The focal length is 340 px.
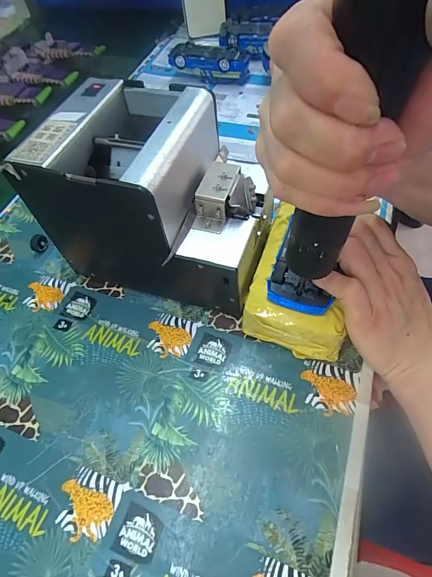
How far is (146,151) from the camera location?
0.227 meters

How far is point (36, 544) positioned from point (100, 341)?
15.2 cm

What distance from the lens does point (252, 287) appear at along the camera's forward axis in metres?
0.289

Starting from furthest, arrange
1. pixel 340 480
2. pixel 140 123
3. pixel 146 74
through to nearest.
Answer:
pixel 146 74 > pixel 140 123 > pixel 340 480

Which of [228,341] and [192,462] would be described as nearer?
[192,462]

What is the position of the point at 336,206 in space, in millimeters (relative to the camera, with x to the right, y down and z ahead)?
(58, -40, 163)

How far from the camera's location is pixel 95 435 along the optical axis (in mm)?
271

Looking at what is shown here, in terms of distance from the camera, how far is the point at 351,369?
11.18 inches

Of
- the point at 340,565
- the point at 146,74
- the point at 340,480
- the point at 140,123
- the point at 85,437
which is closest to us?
the point at 340,565

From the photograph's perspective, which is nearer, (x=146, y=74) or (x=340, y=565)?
(x=340, y=565)

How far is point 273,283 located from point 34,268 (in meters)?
0.269

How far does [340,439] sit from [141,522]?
0.155m

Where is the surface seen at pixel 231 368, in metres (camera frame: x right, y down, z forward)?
(0.014, 0.069, 0.293)

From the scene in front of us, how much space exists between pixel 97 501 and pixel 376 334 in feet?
0.788

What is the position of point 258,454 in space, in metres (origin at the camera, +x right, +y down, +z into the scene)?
(0.032, 0.124, 0.256)

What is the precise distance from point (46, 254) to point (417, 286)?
371mm

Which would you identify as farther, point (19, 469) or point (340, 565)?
point (19, 469)

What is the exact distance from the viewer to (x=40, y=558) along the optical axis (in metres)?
0.231

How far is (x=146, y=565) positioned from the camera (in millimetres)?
225

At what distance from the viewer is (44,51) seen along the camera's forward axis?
643 millimetres

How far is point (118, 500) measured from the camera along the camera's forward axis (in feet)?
0.803

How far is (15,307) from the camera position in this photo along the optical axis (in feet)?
1.129

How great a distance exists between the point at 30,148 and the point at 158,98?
0.378ft
